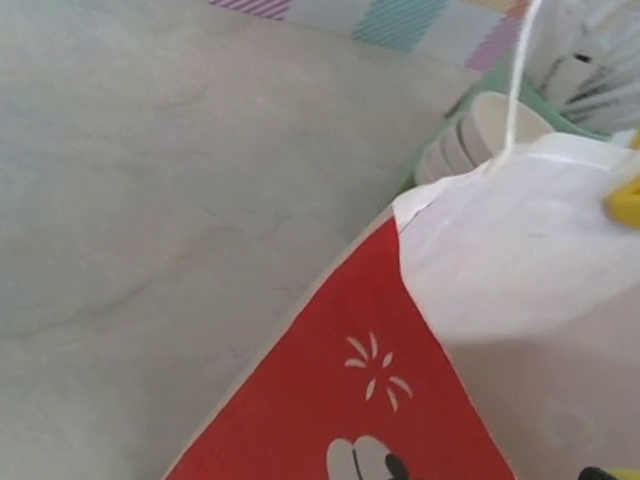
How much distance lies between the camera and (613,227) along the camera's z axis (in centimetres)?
25.8

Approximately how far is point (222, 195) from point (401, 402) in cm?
33.8

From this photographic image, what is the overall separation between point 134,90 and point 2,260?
0.635 ft

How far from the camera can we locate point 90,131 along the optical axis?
0.440 metres

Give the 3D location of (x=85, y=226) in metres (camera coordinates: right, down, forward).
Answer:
(-0.157, -0.009, 0.394)

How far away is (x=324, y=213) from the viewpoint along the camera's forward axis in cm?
51.6

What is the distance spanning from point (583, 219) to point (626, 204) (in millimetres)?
20

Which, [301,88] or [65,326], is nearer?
[65,326]

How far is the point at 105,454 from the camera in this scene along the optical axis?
0.321 metres

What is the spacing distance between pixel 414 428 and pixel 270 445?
6.8 cm

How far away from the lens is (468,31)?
2.439 ft

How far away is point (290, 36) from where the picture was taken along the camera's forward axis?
0.639 metres

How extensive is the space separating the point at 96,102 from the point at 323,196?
19.9 centimetres

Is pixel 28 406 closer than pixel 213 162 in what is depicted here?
Yes

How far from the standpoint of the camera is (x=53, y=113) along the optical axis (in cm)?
43.2

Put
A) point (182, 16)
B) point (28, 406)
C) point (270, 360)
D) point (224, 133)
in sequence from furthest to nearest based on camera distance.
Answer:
point (182, 16) > point (224, 133) > point (28, 406) > point (270, 360)

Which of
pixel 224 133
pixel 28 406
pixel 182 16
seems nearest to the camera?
pixel 28 406

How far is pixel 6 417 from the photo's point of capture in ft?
1.003

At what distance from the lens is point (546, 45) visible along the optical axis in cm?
45.4

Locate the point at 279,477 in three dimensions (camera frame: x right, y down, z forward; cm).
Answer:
(-1.4, 8.0, 20.0)

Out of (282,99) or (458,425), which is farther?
(282,99)

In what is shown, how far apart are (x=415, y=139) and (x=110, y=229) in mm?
357

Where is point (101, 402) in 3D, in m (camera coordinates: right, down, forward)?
(-0.126, 0.093, 0.336)
